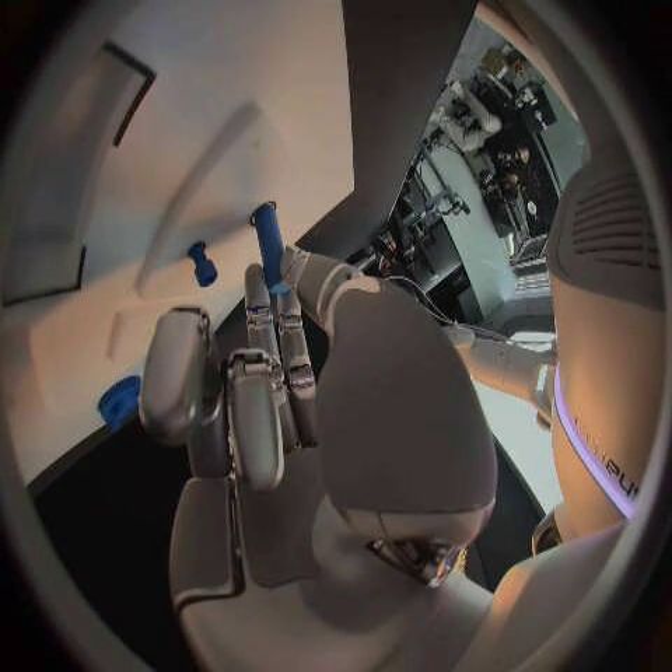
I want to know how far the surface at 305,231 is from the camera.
21.6 cm.
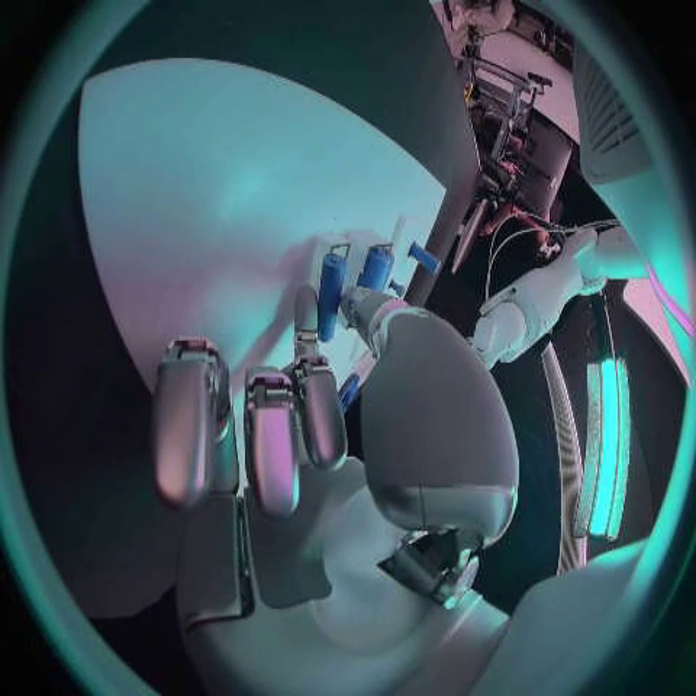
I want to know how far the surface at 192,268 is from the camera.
6.7 cm.
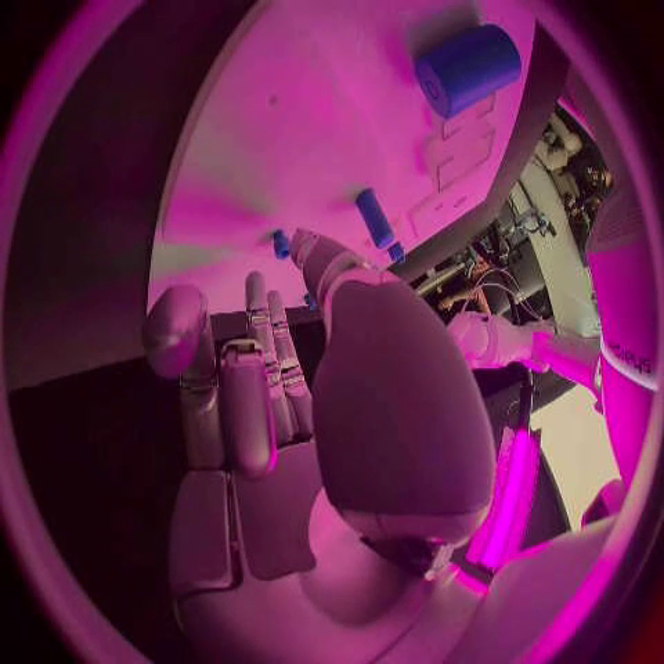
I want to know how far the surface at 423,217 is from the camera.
22.6 cm.
